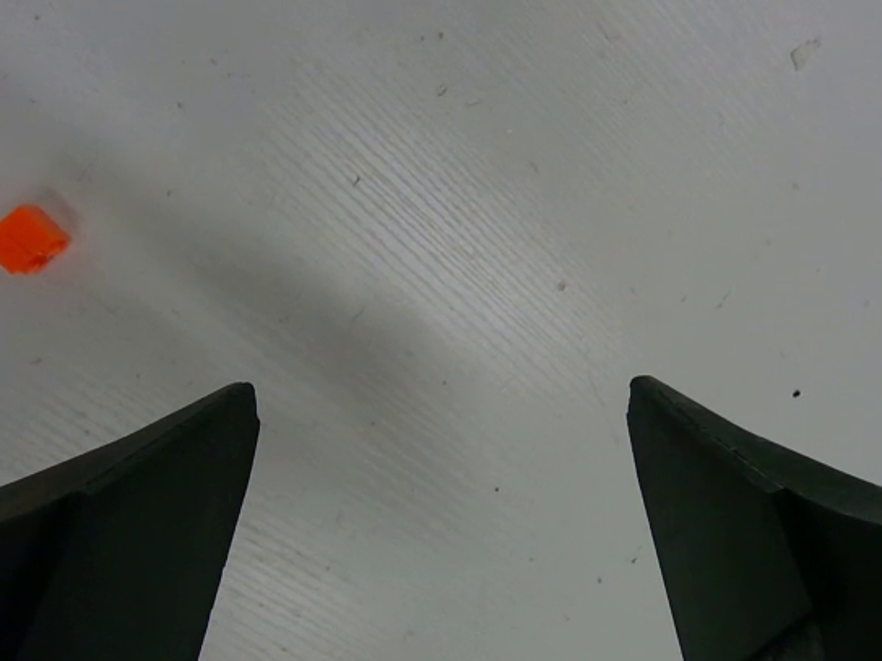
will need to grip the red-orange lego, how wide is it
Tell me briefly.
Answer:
Best guess: 0.7 inches.
